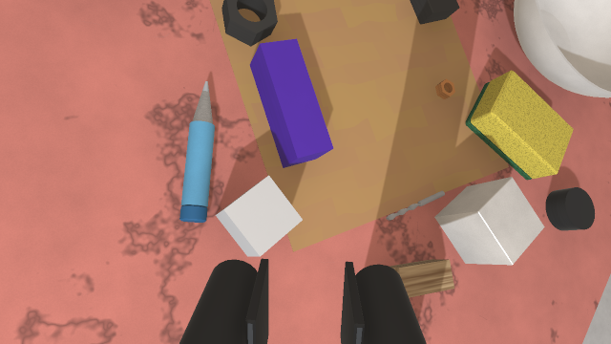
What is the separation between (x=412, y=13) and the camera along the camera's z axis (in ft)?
1.260

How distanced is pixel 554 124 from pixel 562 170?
7.3cm

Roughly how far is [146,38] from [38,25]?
68 mm

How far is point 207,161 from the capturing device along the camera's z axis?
10.40 inches

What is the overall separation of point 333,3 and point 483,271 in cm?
28.6

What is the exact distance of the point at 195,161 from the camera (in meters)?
0.260

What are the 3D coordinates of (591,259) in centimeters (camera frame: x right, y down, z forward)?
(30.8, 9.4, 40.6)

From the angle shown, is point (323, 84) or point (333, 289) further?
point (323, 84)

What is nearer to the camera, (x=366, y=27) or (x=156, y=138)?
(x=156, y=138)

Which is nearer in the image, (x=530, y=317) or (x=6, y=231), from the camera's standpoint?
(x=6, y=231)

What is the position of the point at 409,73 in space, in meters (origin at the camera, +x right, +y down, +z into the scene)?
(0.101, -0.096, 0.366)

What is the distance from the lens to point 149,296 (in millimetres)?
249

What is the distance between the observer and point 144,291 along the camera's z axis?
24.9cm

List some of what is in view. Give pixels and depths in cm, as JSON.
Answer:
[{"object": "cube", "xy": [490, 223], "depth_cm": 29.9}, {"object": "nut", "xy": [448, 88], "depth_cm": 37.6}, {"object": "block", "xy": [259, 218], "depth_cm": 24.6}, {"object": "marker", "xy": [199, 162], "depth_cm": 26.0}]

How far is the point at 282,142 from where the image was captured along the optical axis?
28.8 centimetres

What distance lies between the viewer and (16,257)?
0.228 meters

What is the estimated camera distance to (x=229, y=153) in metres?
0.287

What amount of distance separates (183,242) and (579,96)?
47.8cm
